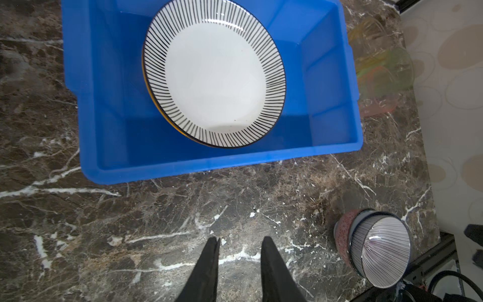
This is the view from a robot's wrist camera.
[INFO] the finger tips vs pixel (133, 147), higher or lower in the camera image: lower
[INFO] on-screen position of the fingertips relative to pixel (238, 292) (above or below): above
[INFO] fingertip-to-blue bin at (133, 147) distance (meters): 0.213
